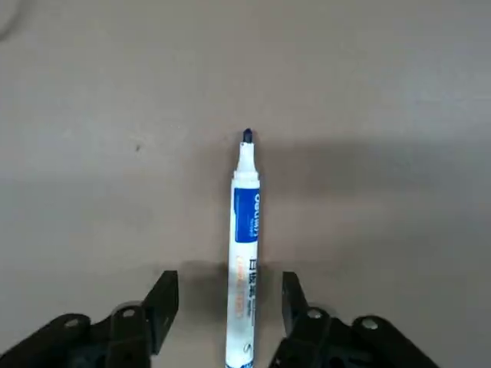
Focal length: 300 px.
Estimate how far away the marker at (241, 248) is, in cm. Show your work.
Physical size ≈ 1.5 cm
Opposite edges: (229, 248), (258, 249)
Size in pixels = √((258 - 229)² + (249 - 248)²) = 29 px
Distance from the camera = focal length · physical size / size in pixels = 300 · 1.5 / 29 = 15.5 cm
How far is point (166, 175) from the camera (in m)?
0.164
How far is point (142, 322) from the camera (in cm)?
10.0
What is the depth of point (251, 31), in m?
0.155
